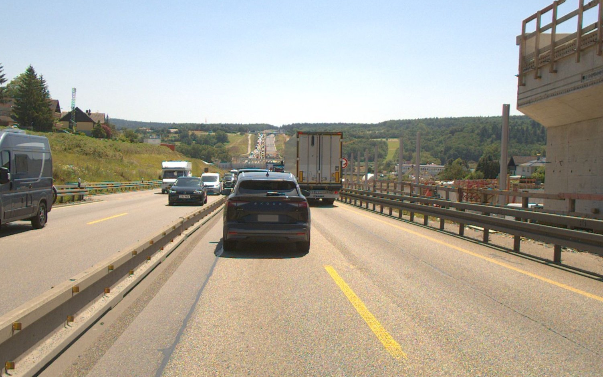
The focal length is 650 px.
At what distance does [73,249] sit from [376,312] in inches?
309

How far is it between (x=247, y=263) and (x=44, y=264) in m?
3.48

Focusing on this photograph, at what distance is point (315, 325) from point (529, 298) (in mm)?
3477

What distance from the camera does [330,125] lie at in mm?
36182

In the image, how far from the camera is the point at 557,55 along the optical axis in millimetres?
19427

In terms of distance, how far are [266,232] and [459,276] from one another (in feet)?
12.3

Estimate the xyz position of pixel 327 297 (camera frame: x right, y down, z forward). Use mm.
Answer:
(340, 1351, 8423)

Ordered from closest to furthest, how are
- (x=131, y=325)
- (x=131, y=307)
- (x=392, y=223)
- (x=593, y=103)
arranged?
(x=131, y=325)
(x=131, y=307)
(x=593, y=103)
(x=392, y=223)

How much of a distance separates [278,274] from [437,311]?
331 centimetres

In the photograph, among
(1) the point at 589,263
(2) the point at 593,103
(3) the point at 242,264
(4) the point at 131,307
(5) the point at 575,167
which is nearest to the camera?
(4) the point at 131,307

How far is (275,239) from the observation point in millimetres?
12540

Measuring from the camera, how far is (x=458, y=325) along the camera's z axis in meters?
6.95

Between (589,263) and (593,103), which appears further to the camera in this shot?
(593,103)

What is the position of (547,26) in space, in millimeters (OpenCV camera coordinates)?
(7478, -4713, 19937)

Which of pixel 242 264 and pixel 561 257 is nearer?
pixel 242 264

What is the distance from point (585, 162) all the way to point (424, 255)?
9.16m

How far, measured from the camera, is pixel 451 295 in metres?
8.77

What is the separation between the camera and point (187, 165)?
57.9 m

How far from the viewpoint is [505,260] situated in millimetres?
12845

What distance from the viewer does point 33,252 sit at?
12532 millimetres

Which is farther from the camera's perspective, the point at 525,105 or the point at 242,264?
the point at 525,105

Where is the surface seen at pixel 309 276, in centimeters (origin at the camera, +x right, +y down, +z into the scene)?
(13, 132, 1019)

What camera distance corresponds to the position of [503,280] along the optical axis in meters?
10.3
